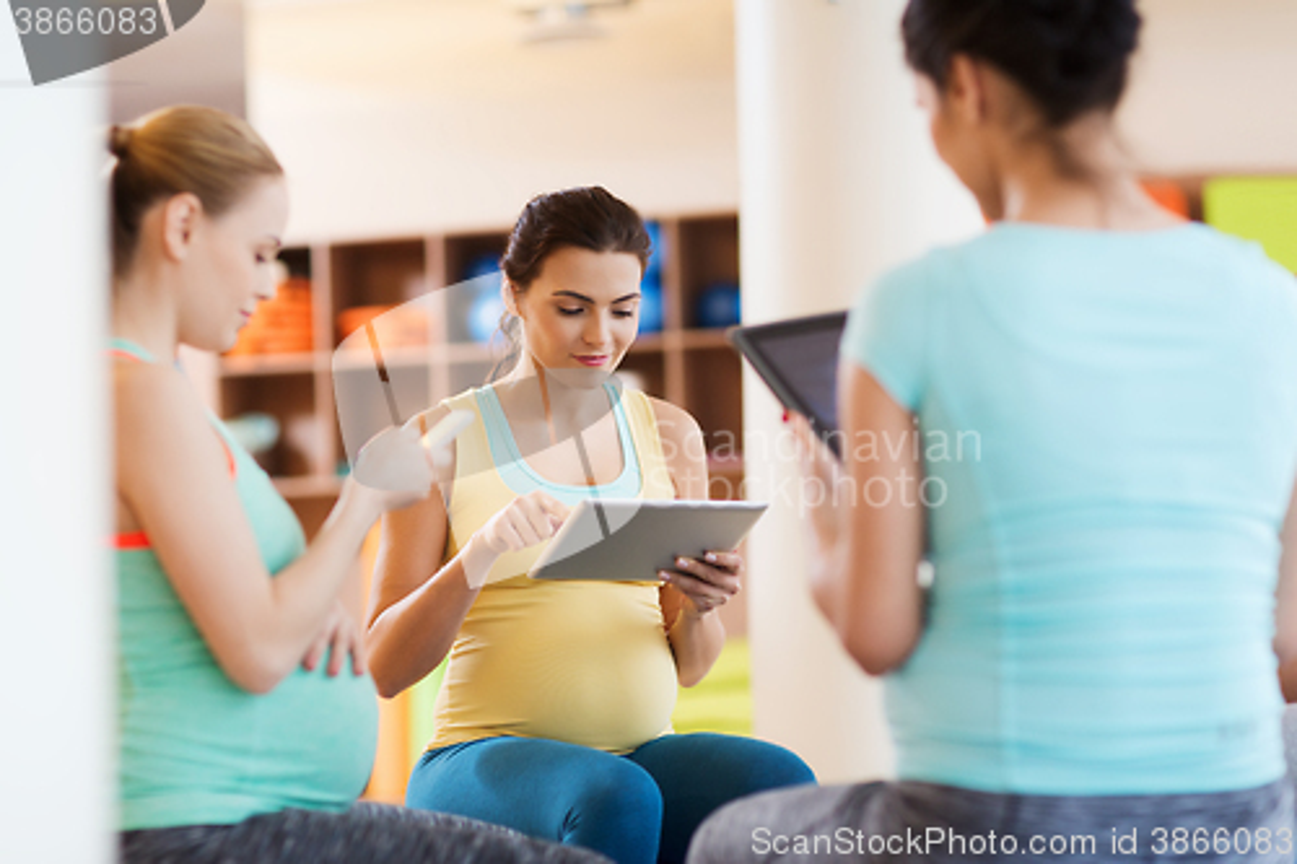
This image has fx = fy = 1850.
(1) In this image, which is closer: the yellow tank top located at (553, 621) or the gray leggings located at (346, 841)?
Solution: The gray leggings.
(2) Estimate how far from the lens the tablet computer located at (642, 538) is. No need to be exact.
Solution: Approximately 7 ft.
